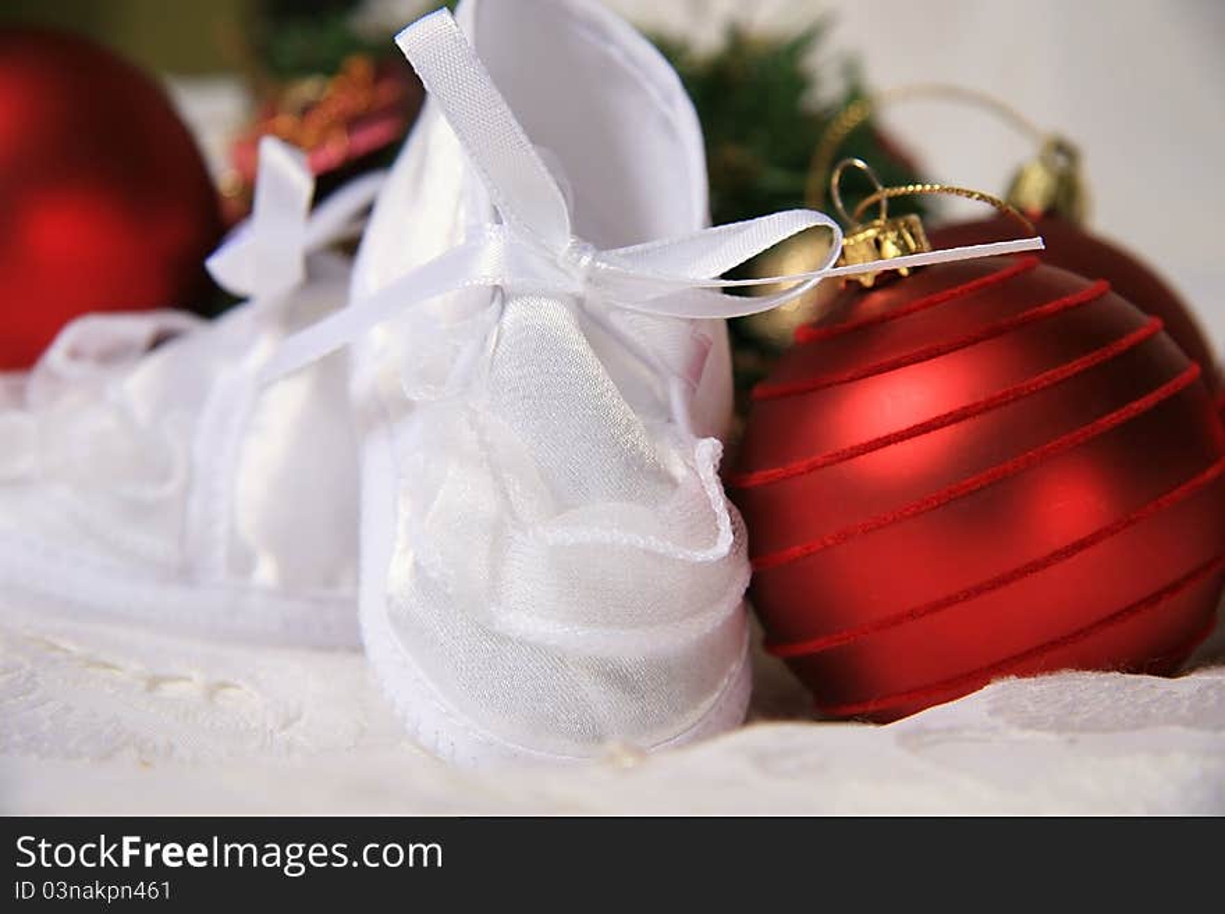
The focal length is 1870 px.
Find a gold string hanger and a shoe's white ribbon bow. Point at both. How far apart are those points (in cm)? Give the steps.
Gold string hanger: at (1025, 185), depth ≈ 32.6 cm
Shoe's white ribbon bow: at (553, 238), depth ≈ 25.5 cm
Gap across the image ≈ 8.2 cm
Depth gap = 32.6 - 25.5 = 7.1 cm
Straight-line distance = √(gap across the image² + depth gap²) = √(8.2² + 7.1²) = 10.8 cm
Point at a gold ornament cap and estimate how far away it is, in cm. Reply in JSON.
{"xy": [876, 230], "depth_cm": 26.1}
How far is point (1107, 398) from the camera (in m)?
0.245
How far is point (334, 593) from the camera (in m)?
0.297
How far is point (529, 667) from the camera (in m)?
0.246
